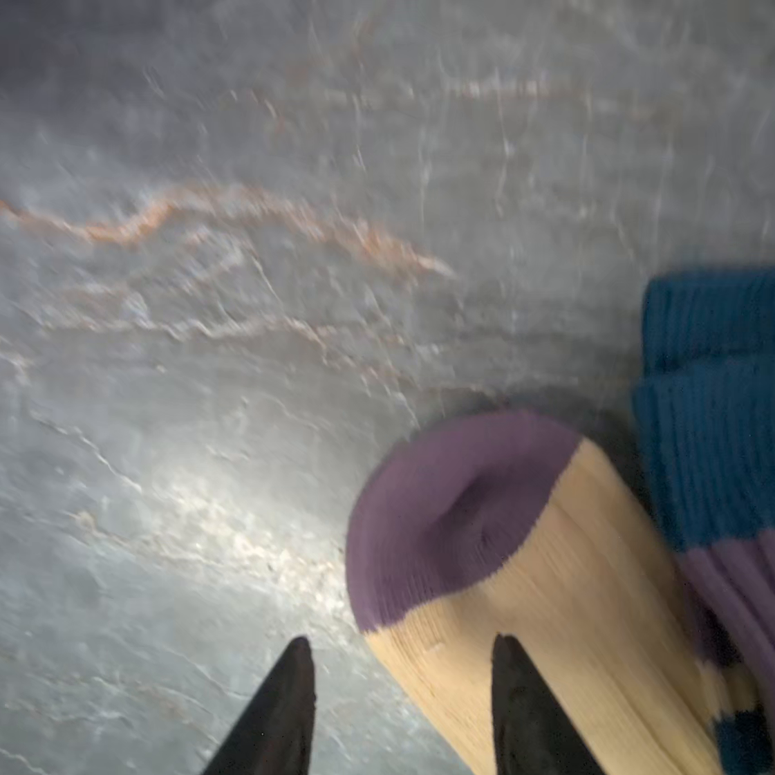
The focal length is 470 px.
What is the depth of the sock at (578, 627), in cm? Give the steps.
True size ~ 7.8 cm
Edges: (392, 675), (681, 602)
Apparent size = sqrt((681 - 392)**2 + (675 - 602)**2) = 298 px
Distance = focal length * true size / apparent size = 470 * 7.8 / 298 = 12.3 cm
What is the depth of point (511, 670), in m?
0.083
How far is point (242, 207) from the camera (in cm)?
14.6
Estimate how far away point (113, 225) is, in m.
0.152
